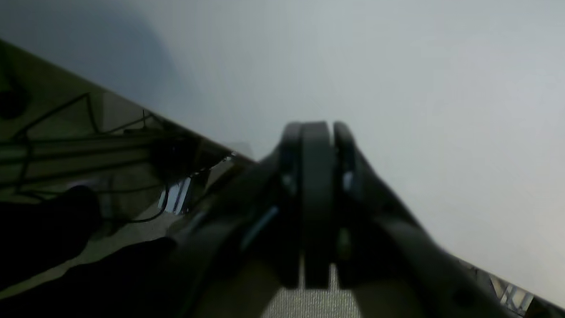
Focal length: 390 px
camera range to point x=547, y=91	0.166 metres
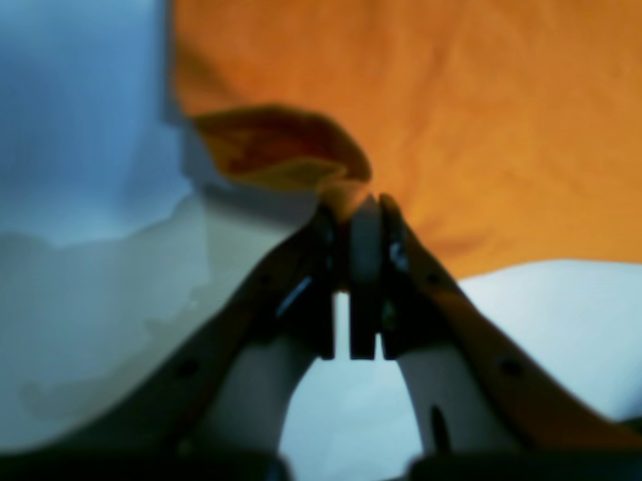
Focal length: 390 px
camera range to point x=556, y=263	0.225 metres
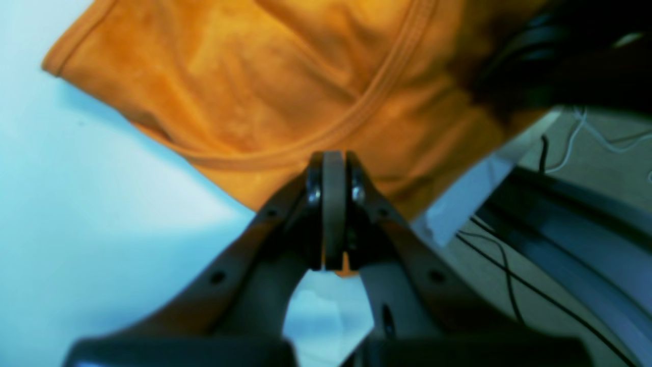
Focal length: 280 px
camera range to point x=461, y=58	0.141 metres
